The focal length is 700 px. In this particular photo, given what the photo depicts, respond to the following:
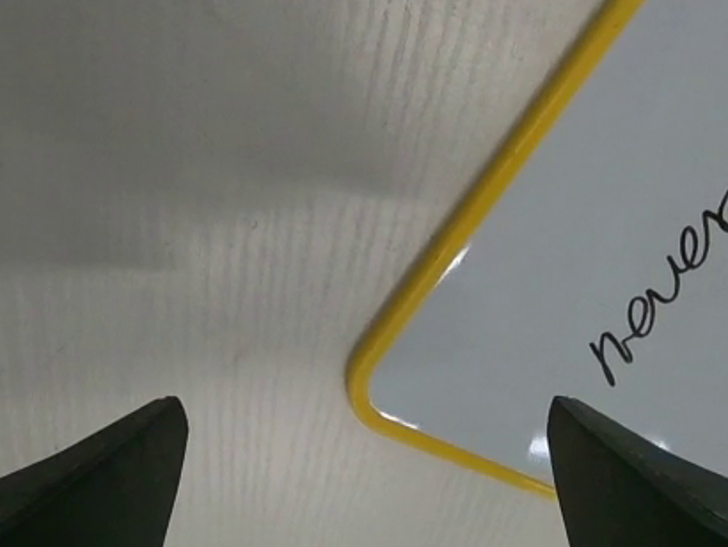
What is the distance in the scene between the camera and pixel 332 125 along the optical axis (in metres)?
0.177

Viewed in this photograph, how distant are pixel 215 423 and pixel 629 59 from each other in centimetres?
15.4

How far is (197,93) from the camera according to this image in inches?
6.55

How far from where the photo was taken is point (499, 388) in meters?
0.227

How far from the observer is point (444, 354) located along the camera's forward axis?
215 millimetres

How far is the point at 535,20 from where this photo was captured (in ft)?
0.578

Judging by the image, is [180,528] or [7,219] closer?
[7,219]

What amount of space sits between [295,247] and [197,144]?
0.121 ft

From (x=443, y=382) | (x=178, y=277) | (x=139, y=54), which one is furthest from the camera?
(x=443, y=382)

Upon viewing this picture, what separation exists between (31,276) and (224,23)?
0.079 meters

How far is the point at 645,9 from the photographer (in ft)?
0.590

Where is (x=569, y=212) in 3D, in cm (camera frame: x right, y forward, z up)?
(5.8, 20.2, 1.7)

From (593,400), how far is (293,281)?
0.116 metres

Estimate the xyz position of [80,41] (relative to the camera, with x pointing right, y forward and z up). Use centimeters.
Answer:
(-6.3, 15.7, 5.0)

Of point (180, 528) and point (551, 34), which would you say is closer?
point (551, 34)

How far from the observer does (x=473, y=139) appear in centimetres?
18.6

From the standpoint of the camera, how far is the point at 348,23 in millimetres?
167

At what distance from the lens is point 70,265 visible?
7.00 inches

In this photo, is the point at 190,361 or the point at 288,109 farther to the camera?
the point at 190,361

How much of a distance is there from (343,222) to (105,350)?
0.074 metres

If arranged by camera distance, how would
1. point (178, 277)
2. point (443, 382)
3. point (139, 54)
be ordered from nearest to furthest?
point (139, 54) < point (178, 277) < point (443, 382)

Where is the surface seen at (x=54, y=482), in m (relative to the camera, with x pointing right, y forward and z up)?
(-0.043, 0.094, -0.029)
